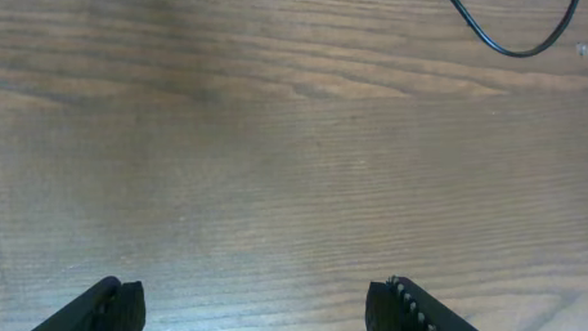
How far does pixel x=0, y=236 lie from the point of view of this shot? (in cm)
~24.3 centimetres
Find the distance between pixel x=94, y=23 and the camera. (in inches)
~11.2 inches
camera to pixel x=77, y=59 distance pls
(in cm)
~27.6 centimetres
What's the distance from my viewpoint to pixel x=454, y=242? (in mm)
~350 millimetres
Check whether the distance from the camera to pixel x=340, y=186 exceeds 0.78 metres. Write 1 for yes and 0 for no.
0
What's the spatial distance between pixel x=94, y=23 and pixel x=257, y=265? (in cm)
~20.8 centimetres
